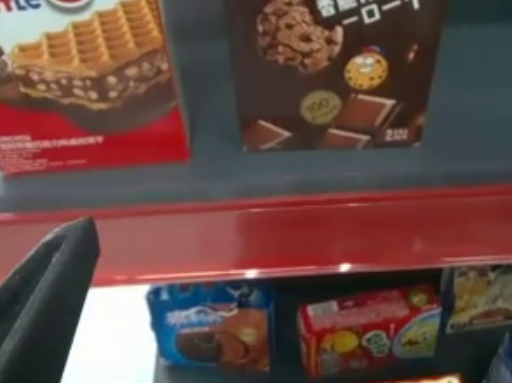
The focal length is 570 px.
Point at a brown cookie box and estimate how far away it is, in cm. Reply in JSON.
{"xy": [333, 51], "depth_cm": 23.7}
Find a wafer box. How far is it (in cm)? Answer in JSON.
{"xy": [42, 25], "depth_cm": 22.1}
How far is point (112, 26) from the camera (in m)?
0.22
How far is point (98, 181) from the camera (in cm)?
28.7
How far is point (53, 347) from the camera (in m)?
0.11
